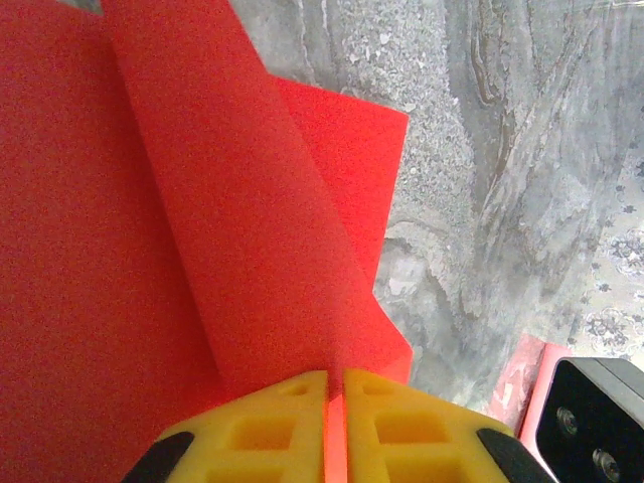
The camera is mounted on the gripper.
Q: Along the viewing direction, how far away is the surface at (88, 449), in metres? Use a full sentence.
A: Looking through the camera, the surface at (88, 449) is about 0.06 m away.
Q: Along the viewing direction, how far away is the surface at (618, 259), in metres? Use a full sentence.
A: Looking through the camera, the surface at (618, 259) is about 0.56 m away.
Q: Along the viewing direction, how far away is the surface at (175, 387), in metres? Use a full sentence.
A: Looking through the camera, the surface at (175, 387) is about 0.07 m away.
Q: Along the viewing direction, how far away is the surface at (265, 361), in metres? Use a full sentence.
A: Looking through the camera, the surface at (265, 361) is about 0.08 m away.
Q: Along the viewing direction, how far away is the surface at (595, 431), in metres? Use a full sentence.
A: Looking through the camera, the surface at (595, 431) is about 0.12 m away.
